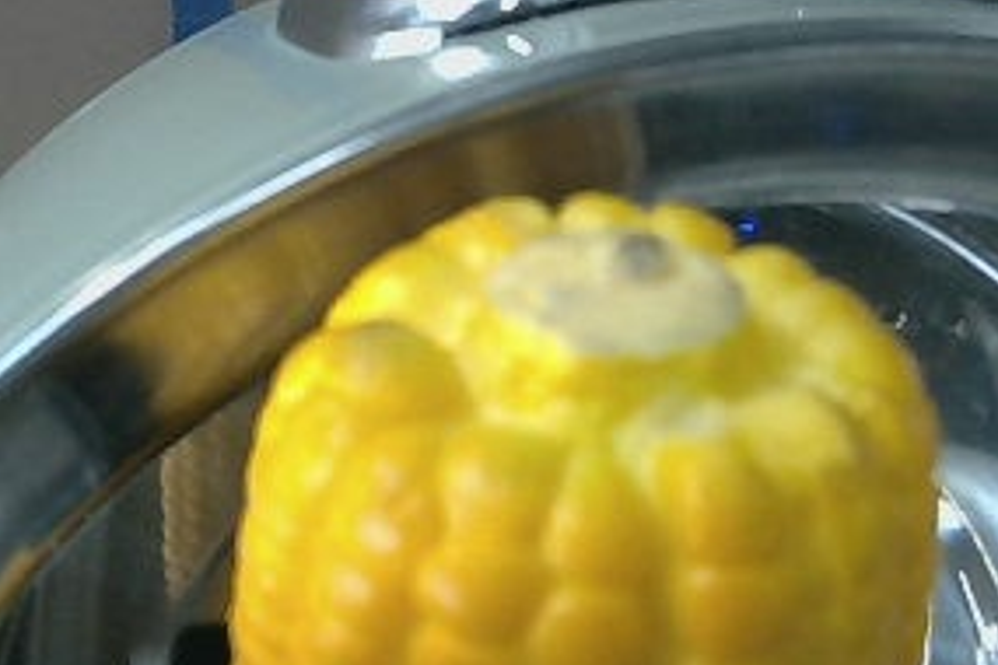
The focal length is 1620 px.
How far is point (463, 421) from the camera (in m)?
0.115
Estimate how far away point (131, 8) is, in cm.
26.6
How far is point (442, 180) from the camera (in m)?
0.140
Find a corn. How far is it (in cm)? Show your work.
Location: (586, 558)
Edges: (236, 577), (929, 577)
Size in pixels = 929 - 236 = 693 px
Actual size ≈ 5.2 cm
Depth = focal length × actual size / size in pixels = 1620 × 5.2 / 693 = 12.2 cm
